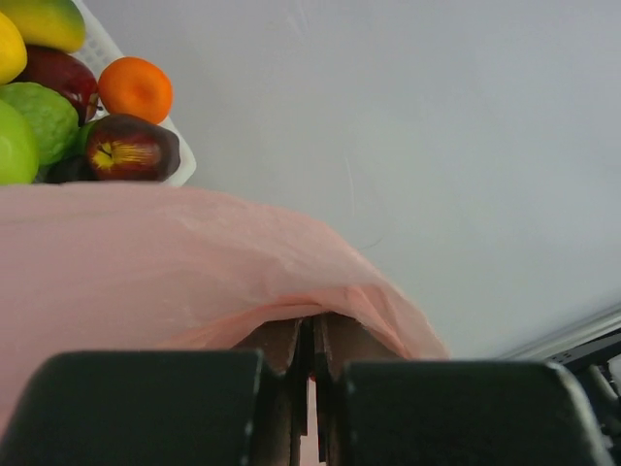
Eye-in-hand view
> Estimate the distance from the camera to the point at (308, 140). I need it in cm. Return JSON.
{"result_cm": 64.9}
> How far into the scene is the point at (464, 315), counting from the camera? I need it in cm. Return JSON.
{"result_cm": 79.2}
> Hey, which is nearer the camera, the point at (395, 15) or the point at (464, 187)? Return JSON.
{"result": "point at (395, 15)"}
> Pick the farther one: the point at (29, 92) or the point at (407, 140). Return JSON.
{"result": "point at (407, 140)"}
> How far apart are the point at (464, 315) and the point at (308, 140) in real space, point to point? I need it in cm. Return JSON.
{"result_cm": 48.3}
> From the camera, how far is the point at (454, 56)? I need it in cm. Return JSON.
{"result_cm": 60.1}
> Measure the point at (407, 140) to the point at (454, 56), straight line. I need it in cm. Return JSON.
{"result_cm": 14.7}
